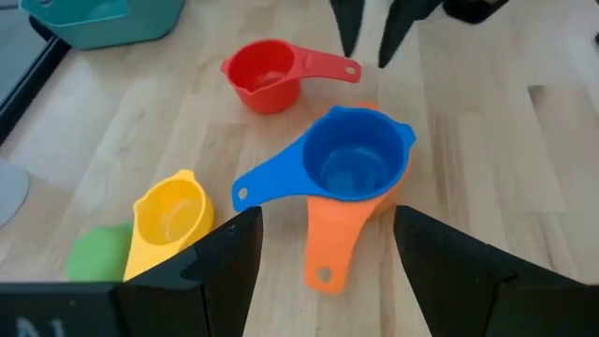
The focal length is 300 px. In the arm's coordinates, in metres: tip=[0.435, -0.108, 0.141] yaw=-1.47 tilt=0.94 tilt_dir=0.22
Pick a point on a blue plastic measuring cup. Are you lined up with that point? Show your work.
Blue plastic measuring cup: at (342, 164)
Where the gripper would land if it went straight down: (346, 299)
Error right in the image ≈ 0.006 m
Error up in the image ≈ 0.108 m
Image right, in the arm's axes = (cos(yaw), sin(yaw)) = (cos(-1.47), sin(-1.47)) = (0.101, -0.995)
Image up, in the arm's axes = (-sin(yaw), cos(yaw)) = (0.995, 0.101)
Move = error right * image right + error up * image up = 0.006 * (0.101, -0.995) + 0.108 * (0.995, 0.101) = (0.108, 0.005) m
Target = tip + move = (0.435, -0.108) + (0.108, 0.005) = (0.543, -0.103) m
Distance to move = sqrt(0.108^2 + 0.005^2) = 0.108 m
Lined up (within 0.02 m)? 0.108 >= 0.02, so no
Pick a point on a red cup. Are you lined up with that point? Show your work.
Red cup: at (267, 66)
Where the gripper would land if it went straight down: (346, 299)
Error right in the image ≈ -0.068 m
Error up in the image ≈ 0.242 m
Image right, in the arm's axes = (cos(yaw), sin(yaw)) = (cos(-1.47), sin(-1.47)) = (0.101, -0.995)
Image up, in the arm's axes = (-sin(yaw), cos(yaw)) = (0.995, 0.101)
Move = error right * image right + error up * image up = -0.068 * (0.101, -0.995) + 0.242 * (0.995, 0.101) = (0.234, 0.092) m
Target = tip + move = (0.435, -0.108) + (0.234, 0.092) = (0.669, -0.016) m
Distance to move = sqrt(0.234^2 + 0.092^2) = 0.251 m
Lined up (within 0.02 m)? 0.251 >= 0.02, so no
